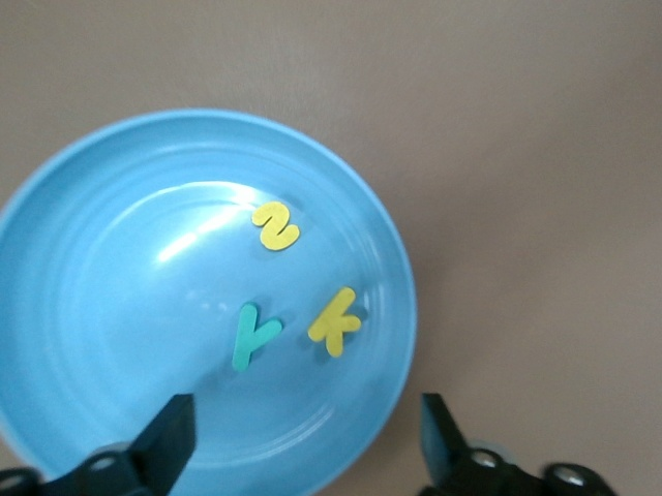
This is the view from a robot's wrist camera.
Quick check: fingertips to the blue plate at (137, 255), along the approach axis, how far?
36 mm
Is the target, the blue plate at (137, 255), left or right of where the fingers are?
Left
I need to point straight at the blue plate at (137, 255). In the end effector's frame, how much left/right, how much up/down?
Left 86 mm, up 58 mm
